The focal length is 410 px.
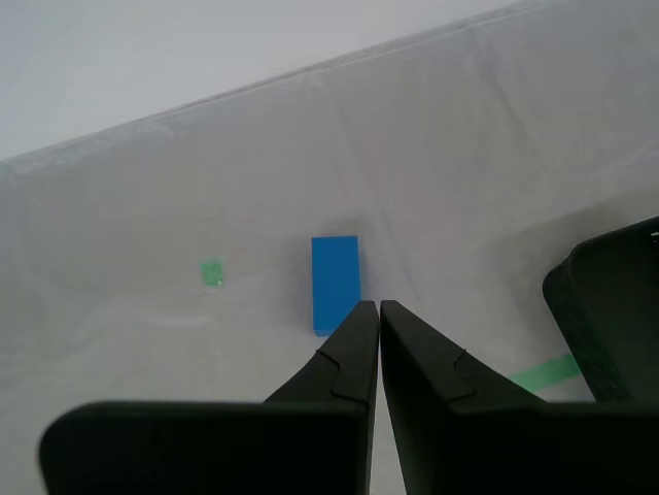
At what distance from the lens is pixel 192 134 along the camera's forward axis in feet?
1.38

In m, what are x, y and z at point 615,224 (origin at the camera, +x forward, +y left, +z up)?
(0.381, -0.264, 0.026)

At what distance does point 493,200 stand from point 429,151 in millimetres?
80

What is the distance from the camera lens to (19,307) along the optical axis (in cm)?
37.1

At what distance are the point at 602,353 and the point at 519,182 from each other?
17.3cm

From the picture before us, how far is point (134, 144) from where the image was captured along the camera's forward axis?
0.42 meters

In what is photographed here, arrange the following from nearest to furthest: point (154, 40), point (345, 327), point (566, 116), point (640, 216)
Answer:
point (345, 327) < point (154, 40) < point (640, 216) < point (566, 116)

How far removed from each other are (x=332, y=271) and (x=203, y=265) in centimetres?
12.9

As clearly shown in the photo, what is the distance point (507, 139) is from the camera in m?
0.41

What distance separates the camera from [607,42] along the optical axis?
0.44 m

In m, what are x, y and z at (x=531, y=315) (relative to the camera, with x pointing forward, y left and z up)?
(0.356, -0.172, -0.056)

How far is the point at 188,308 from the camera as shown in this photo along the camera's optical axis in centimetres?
36.6

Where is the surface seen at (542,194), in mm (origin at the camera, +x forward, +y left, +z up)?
(391, -199, 56)

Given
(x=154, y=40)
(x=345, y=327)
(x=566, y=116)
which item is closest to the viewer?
(x=345, y=327)

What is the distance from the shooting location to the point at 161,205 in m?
0.40

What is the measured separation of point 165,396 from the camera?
34.2cm

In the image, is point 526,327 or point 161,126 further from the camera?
point 161,126

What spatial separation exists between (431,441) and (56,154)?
47.6 centimetres

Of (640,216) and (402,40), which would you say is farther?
(402,40)

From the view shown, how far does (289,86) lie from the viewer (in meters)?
0.43

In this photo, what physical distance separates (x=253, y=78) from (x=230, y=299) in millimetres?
230

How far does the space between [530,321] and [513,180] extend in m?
0.14

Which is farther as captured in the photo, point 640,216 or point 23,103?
point 640,216
